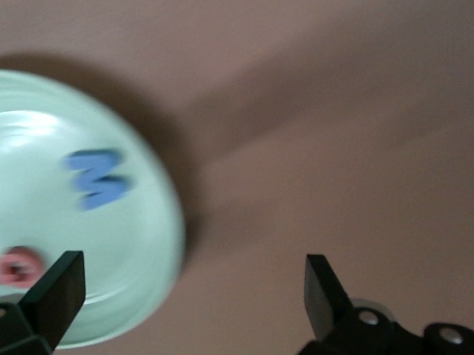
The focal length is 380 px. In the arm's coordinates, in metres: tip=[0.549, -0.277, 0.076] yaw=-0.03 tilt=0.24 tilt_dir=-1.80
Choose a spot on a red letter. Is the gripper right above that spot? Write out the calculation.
Red letter: at (16, 266)
Going straight down, the gripper lands at: (208, 187)
Offset right in the picture ≈ -0.137 m
Offset up in the picture ≈ -0.060 m
Picture right, in the arm's axes = (cos(yaw), sin(yaw)) = (cos(-0.03), sin(-0.03)) = (1.000, -0.030)
Picture up, in the arm's axes = (-sin(yaw), cos(yaw)) = (0.030, 1.000)
Move = offset right · picture right + offset up · picture up = -0.137 · (1.000, -0.030) + (-0.060) · (0.030, 1.000) = (-0.139, -0.056) m
New position = tip + move = (0.549, -0.277) + (-0.139, -0.056) = (0.410, -0.333) m
Distance to move = √((-0.139)² + (-0.056)²) = 0.150 m
Lined up (within 0.02 m)? 0.150 ≥ 0.02, so no
